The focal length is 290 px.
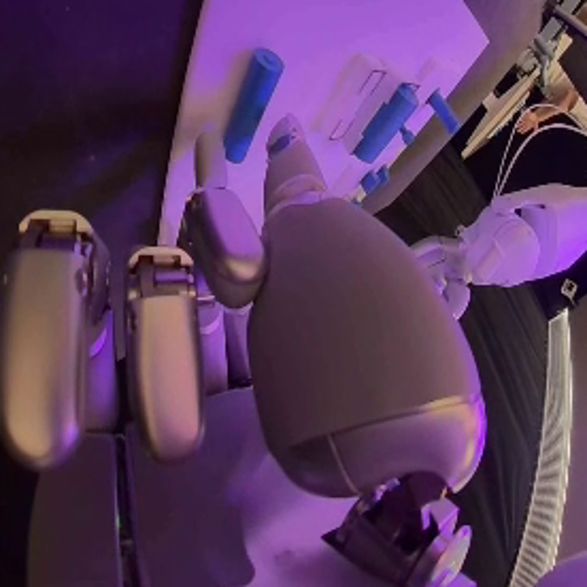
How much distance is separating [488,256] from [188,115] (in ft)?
1.323

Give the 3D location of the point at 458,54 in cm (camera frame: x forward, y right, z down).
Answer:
(23.7, 18.7, -19.7)

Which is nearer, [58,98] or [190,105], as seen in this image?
[58,98]

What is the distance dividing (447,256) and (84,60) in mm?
459

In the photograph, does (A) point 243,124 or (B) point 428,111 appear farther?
(B) point 428,111

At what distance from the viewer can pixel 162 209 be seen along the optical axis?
0.160 m

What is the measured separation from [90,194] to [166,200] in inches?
1.82

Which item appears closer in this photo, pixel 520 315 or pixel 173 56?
pixel 173 56

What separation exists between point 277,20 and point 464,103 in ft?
1.723

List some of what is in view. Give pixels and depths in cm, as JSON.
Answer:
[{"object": "peg", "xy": [252, 105], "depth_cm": 11.3}]

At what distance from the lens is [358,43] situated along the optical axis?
139 mm

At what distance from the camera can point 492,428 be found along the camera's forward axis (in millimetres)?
1404

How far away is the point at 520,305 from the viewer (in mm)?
2092

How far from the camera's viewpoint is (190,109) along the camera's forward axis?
0.109 metres

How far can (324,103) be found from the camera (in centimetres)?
17.0

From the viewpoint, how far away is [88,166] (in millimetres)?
103

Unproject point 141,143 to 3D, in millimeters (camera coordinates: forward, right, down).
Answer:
(112, -70, -53)

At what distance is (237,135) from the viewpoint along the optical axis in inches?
4.94
